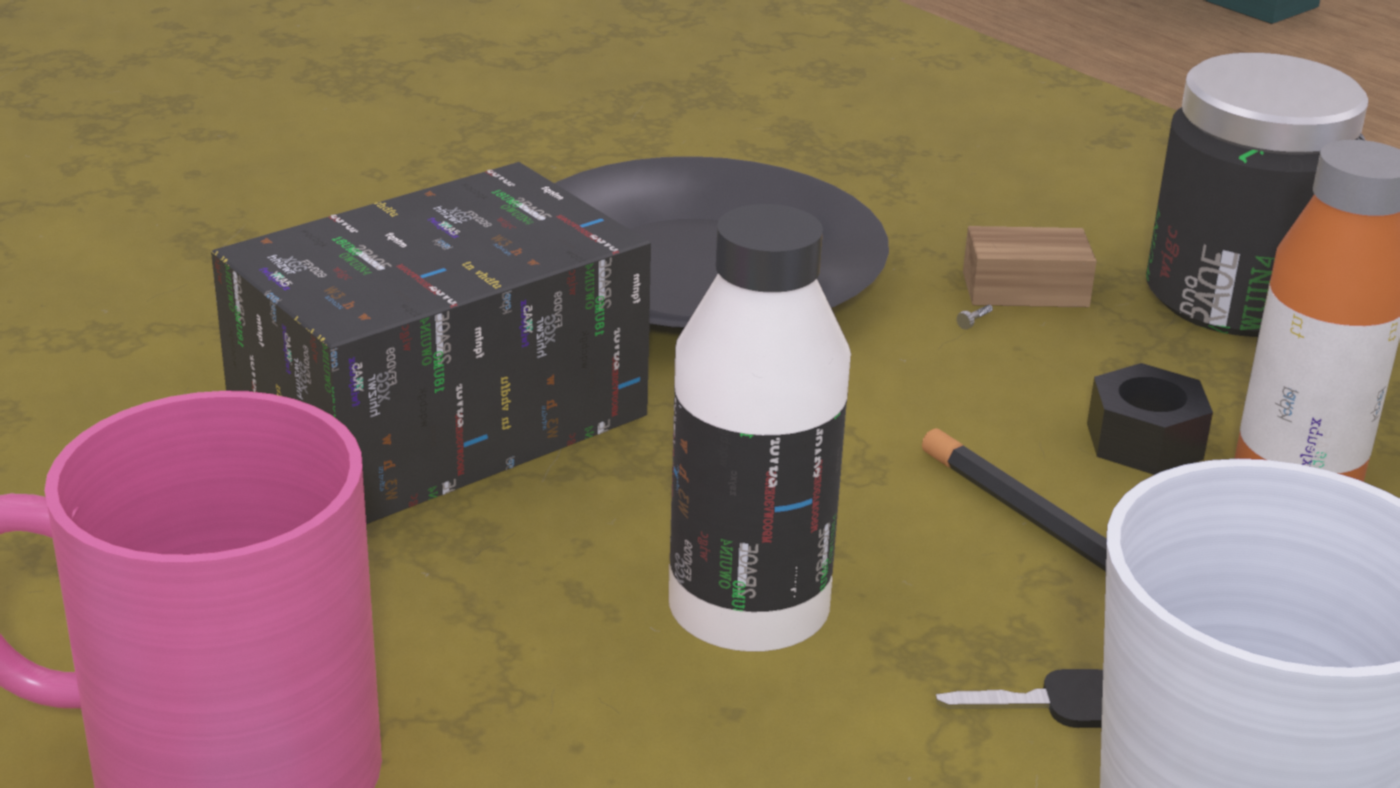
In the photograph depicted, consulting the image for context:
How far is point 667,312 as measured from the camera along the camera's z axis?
2.571 ft

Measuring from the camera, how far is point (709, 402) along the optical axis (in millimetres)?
570

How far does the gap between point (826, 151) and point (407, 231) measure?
296 millimetres

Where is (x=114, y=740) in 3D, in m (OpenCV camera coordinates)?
(-0.151, 0.089, 0.512)

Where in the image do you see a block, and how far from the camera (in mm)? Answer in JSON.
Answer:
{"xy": [1029, 266], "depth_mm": 796}

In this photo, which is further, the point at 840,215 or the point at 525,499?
the point at 840,215

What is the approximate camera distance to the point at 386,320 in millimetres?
633

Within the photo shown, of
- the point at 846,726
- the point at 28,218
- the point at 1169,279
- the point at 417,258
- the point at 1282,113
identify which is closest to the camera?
the point at 846,726

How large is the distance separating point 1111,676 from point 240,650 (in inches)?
8.37

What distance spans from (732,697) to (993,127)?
1.471 feet

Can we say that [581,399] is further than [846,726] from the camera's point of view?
Yes

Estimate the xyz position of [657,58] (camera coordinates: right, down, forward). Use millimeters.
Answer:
(-22, -172, 1022)

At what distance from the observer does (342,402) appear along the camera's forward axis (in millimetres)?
631

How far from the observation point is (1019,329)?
78.9 centimetres

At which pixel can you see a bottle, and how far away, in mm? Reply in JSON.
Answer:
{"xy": [758, 439], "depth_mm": 570}

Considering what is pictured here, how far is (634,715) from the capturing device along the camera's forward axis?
0.583 metres

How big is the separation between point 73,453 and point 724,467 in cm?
18.1

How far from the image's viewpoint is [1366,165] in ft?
2.091

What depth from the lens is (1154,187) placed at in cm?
90.7
